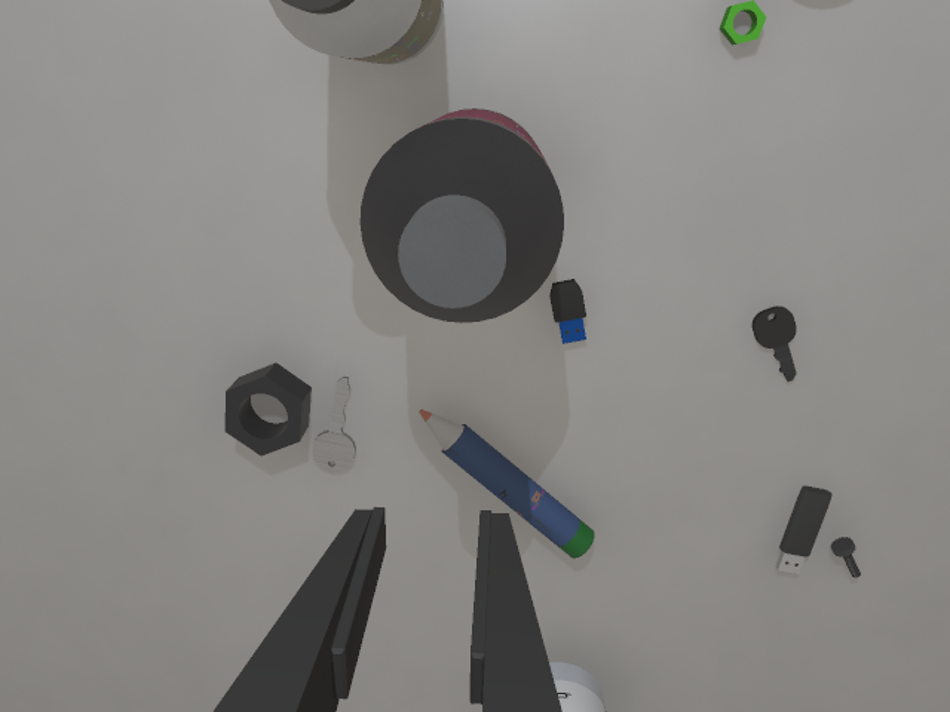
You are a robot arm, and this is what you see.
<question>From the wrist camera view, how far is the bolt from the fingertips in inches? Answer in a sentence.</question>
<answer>Distance is 14.8 inches.</answer>
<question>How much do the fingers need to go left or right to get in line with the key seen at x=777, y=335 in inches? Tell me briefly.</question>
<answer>Probably 5.7 inches right.</answer>
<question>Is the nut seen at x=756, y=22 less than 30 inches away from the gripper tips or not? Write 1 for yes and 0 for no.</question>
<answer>1</answer>
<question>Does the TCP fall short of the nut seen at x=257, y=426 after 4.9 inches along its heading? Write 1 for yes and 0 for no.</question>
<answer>1</answer>
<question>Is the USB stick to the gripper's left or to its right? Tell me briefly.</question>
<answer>Easy: right.</answer>
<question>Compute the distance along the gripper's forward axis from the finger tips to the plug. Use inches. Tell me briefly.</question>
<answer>10.8 inches along the approach axis.</answer>
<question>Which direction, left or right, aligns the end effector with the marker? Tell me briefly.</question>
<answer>Right, I think.</answer>
